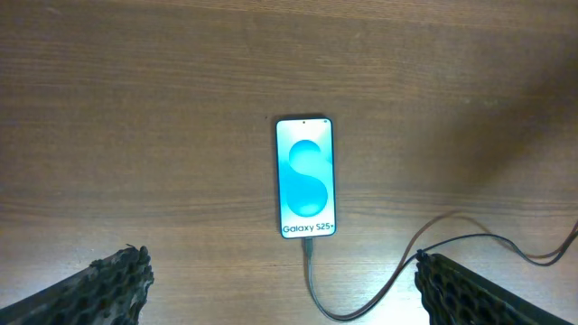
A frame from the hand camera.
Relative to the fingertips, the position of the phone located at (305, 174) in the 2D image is higher.
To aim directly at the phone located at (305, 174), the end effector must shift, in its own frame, down.
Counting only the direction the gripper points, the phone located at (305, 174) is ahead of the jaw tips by 27.2 centimetres.
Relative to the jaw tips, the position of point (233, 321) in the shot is lower.
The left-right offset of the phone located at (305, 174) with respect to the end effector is 2.1 centimetres right.
